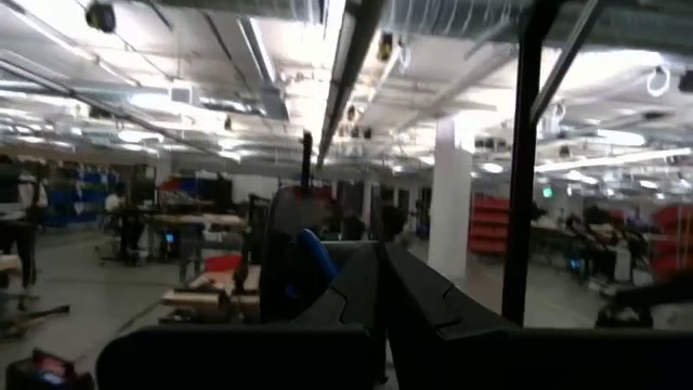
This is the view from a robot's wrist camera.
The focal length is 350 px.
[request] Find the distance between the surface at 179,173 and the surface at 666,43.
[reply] My estimate is 6.12 m.
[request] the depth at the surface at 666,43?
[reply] Around 2.59 m.
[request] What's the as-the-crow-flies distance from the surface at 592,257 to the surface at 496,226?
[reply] I get 1.50 m.
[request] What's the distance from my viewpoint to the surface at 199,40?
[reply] The depth is 3.99 m.
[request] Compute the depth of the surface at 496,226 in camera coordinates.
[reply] 5.79 m or so.
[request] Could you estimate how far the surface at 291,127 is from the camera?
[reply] It's roughly 5.84 m from the lens.
